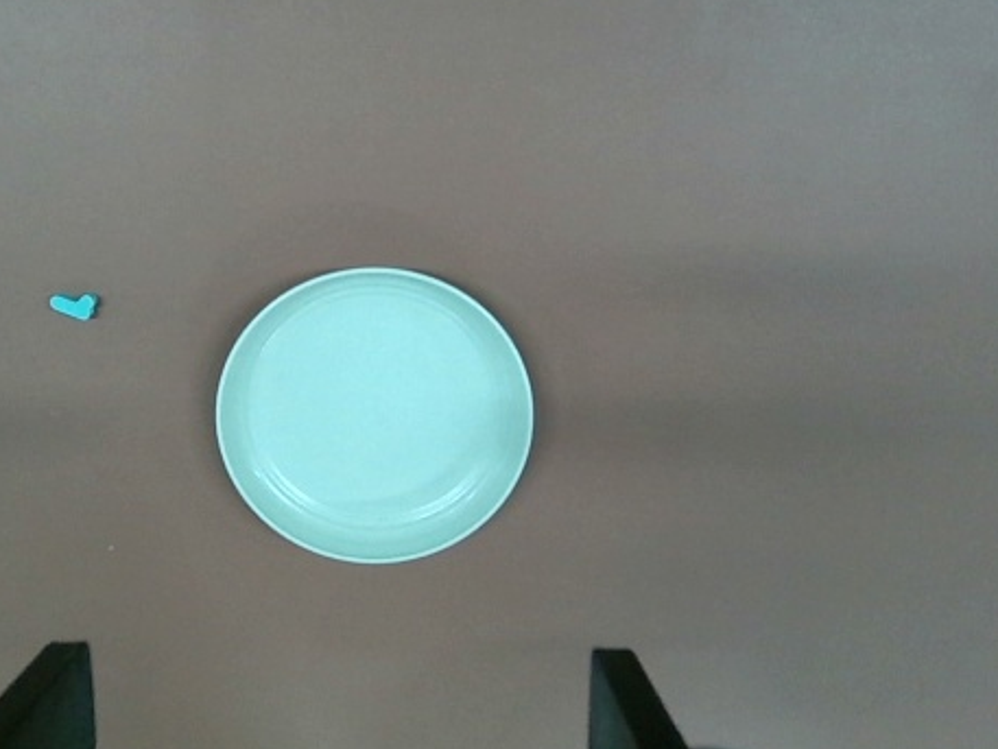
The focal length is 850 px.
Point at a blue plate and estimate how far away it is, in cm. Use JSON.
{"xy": [372, 405], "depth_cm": 54.6}
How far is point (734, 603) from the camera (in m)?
0.595
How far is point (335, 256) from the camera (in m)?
0.521
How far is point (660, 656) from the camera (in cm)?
60.8
